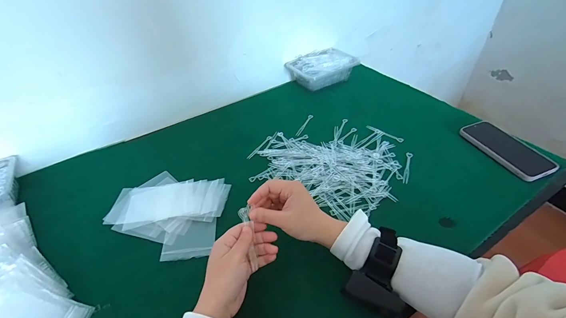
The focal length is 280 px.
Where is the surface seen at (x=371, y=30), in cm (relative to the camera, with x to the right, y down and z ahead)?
(28.5, -41.6, 88.8)

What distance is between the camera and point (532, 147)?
0.53 metres

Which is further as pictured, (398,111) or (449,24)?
(449,24)

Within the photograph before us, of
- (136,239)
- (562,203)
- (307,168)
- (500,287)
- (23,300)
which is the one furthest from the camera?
(562,203)

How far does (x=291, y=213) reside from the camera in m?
0.38

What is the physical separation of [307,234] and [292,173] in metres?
0.18

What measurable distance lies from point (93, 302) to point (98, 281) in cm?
2.9

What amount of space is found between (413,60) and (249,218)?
1.06 metres

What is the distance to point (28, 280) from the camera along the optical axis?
1.155ft

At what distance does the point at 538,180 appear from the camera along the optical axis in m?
0.48

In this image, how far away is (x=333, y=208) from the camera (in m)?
0.47

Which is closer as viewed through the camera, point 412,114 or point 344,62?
point 412,114

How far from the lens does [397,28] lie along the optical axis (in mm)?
972

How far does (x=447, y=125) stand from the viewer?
0.61 meters

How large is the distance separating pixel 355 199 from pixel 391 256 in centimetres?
14.2

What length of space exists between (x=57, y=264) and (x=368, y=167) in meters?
0.54

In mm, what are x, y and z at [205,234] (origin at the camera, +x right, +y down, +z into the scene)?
(-130, 126, 460)

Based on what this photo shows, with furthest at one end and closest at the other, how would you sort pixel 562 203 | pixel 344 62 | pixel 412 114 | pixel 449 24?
pixel 562 203 → pixel 449 24 → pixel 344 62 → pixel 412 114

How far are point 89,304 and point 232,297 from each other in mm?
217

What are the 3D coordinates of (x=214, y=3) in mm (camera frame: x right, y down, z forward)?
(-166, -378, 670)

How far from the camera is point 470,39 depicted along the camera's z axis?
115.5 cm

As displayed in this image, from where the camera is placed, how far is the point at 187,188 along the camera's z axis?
0.51 meters

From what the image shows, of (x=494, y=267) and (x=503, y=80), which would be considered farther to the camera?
(x=503, y=80)
